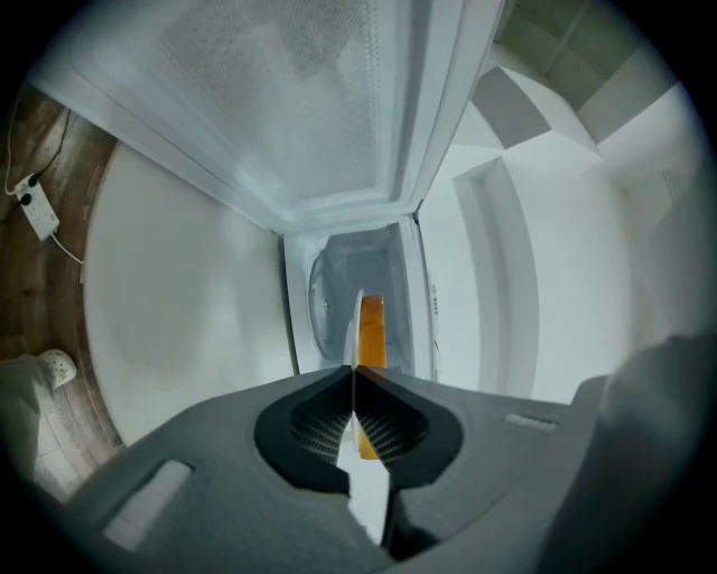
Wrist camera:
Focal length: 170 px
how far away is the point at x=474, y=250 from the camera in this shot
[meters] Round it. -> 0.58 meters
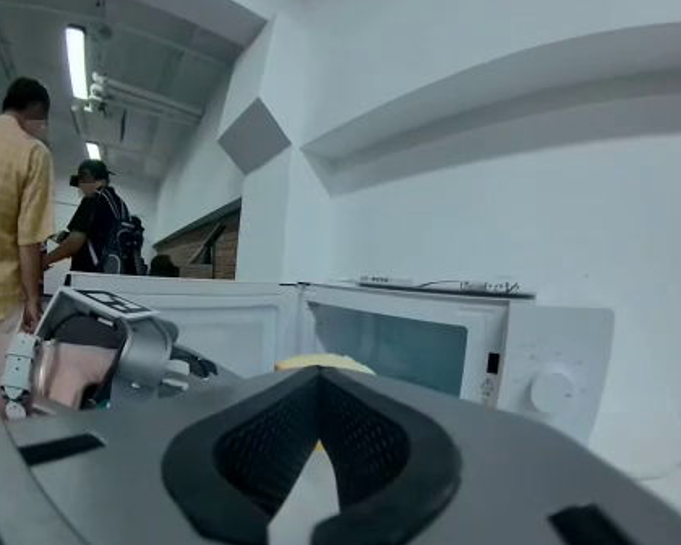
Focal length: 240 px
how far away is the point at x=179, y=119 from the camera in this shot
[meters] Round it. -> 2.36 meters
